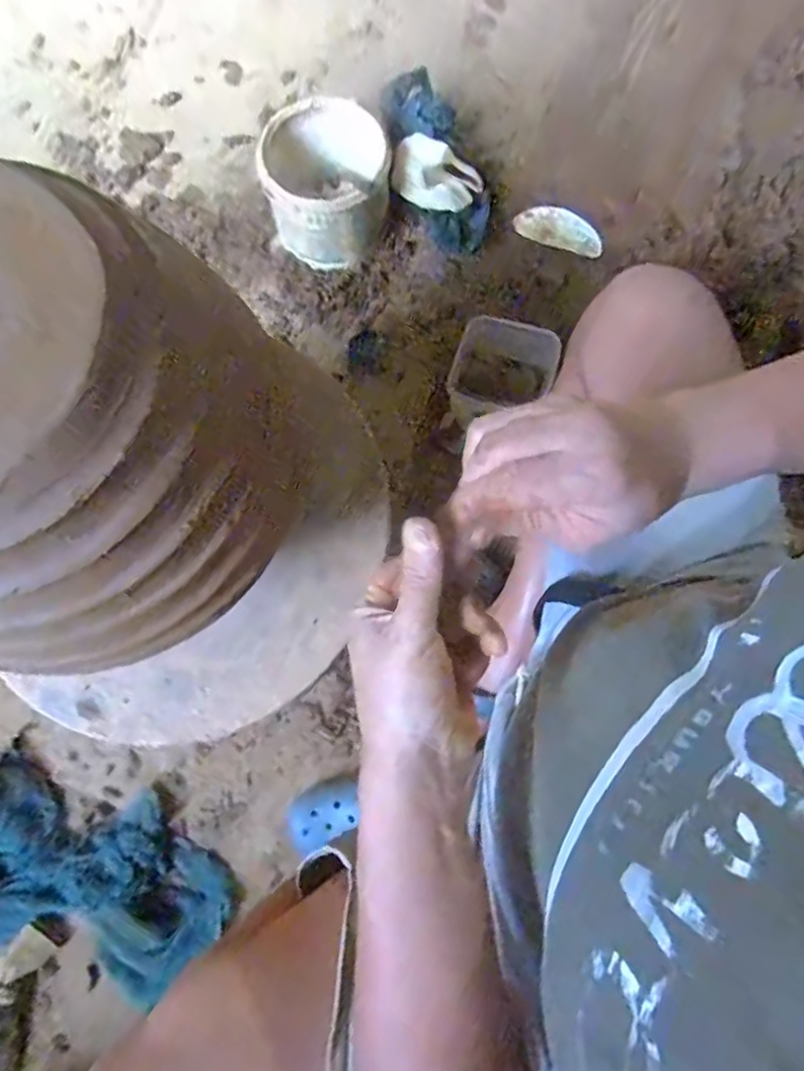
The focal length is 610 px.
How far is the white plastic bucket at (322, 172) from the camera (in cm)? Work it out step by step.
Edge pixels: (322, 95), (323, 271)
Physical size ~ 25.8 cm
Size in pixels = sqrt((323 - 322)**2 + (271 - 95)**2) = 176 px
Depth = focal length * physical size / size in pixels = 610 * 25.8 / 176 = 89.4 cm
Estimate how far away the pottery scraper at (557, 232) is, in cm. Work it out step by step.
Edge pixels: (512, 220), (603, 246)
Physical size ~ 14.6 cm
Size in pixels = sqrt((603 - 512)**2 + (246 - 220)**2) = 95 px
Depth = focal length * physical size / size in pixels = 610 * 14.6 / 95 = 93.7 cm
